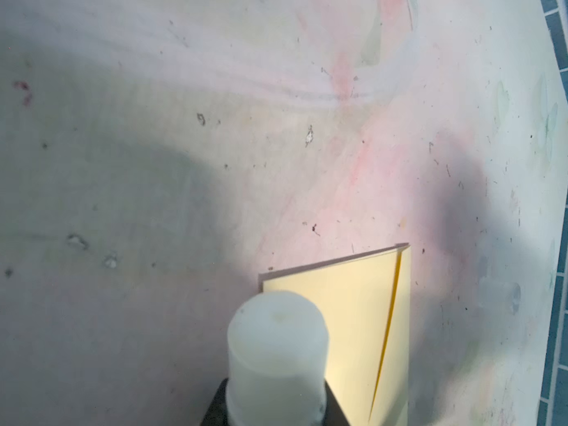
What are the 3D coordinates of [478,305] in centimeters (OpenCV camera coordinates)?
(17.7, 8.0, 25.6)

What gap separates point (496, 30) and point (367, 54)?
19.6 centimetres

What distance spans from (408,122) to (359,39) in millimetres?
55

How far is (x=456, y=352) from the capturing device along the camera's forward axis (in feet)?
0.752

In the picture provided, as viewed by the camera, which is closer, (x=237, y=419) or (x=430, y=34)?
(x=237, y=419)

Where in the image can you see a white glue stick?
(278, 361)

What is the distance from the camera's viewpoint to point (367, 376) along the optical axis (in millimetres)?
149

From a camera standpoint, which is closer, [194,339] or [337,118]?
[194,339]

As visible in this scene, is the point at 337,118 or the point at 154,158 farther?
the point at 337,118

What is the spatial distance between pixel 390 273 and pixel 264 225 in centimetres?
9.3

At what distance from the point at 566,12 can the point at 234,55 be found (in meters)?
0.516

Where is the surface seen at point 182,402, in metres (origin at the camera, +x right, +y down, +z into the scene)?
(-0.033, 0.058, 0.085)

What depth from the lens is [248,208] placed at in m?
0.101

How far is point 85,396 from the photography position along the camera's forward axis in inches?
2.71

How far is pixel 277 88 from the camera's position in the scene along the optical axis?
108 millimetres

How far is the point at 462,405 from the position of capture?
9.55 inches

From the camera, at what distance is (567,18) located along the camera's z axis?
39.7cm

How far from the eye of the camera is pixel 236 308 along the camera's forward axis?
0.098 meters
